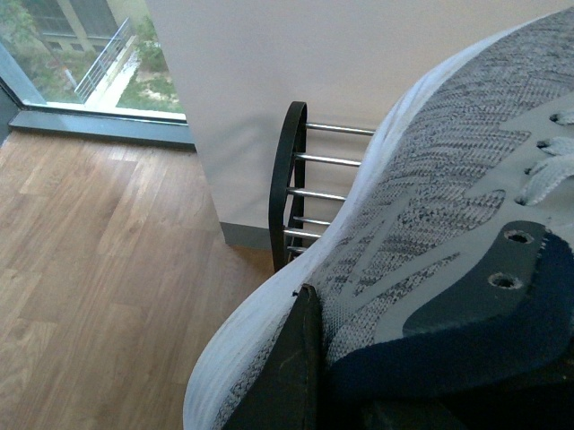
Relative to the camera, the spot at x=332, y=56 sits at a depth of 448 mm.
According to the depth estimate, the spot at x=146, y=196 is 1063 mm from the camera.
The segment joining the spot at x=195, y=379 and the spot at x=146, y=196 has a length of 1014 mm.
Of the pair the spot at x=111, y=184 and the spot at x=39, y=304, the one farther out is the spot at x=111, y=184.
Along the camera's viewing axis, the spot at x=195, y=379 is 133 mm out.
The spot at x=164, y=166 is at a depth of 1130 mm.
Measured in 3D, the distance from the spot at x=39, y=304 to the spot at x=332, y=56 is 899 mm.
